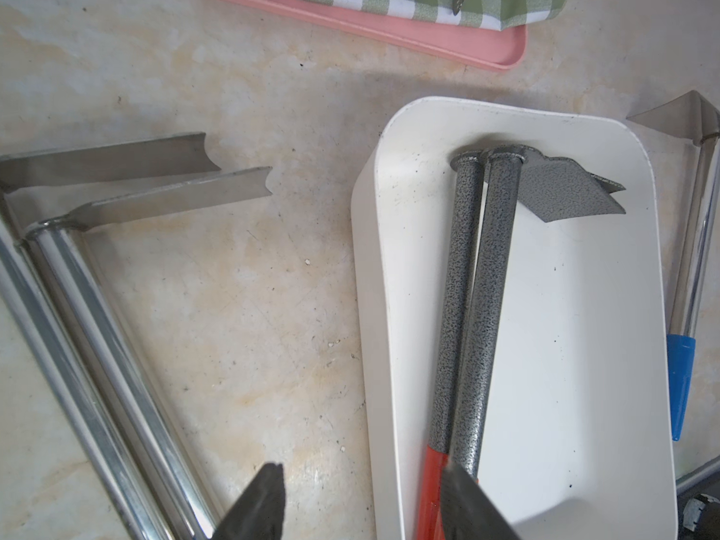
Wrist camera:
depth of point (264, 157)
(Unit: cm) 24.5
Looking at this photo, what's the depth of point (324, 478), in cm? 24.6
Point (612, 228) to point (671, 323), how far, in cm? 16.7
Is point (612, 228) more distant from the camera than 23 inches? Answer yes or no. No
